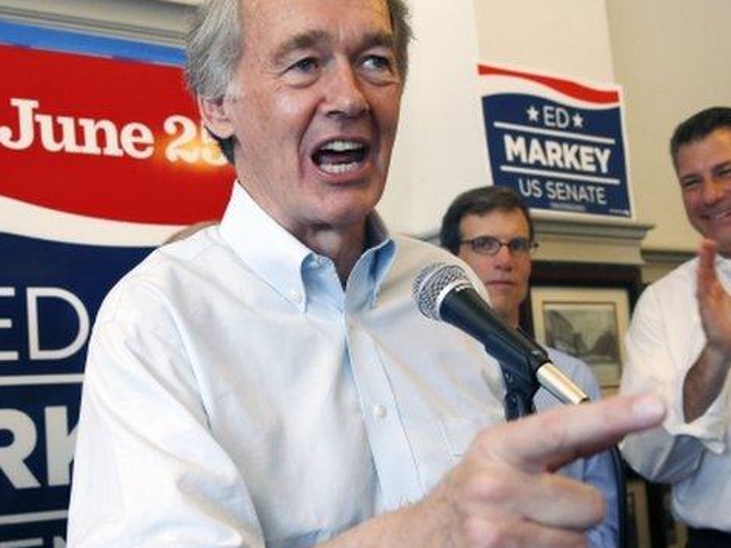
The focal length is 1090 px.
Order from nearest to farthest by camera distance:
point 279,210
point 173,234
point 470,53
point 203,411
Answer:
point 203,411 → point 279,210 → point 173,234 → point 470,53

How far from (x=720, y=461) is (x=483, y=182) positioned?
3.49 ft

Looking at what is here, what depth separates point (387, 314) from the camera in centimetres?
144

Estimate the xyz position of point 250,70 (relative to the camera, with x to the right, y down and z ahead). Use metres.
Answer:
(-0.15, -0.27, 1.43)

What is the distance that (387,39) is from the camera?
55.8 inches

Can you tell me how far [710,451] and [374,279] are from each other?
63.1 inches

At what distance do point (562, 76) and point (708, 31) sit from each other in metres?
1.30

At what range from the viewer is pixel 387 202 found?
3.41 metres

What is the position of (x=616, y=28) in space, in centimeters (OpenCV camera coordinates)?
(93, -90, 401)

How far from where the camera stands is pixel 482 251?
276cm

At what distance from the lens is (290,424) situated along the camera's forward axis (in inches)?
48.6

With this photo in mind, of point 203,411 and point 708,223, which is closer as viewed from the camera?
point 203,411

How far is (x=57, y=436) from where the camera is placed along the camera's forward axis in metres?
2.45

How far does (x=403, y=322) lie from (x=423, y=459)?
0.23 metres

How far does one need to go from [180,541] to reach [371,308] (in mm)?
499

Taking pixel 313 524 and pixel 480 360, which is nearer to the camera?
pixel 313 524

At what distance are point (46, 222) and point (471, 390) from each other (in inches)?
55.3

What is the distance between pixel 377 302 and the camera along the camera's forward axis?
145 centimetres

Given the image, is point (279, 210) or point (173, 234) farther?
point (173, 234)

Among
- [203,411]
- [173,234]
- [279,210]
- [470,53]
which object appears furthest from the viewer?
[470,53]

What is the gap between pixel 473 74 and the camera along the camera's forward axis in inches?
129

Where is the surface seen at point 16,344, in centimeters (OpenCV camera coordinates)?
(-77, 15, 241)

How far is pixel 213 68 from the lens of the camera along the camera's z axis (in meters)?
1.50
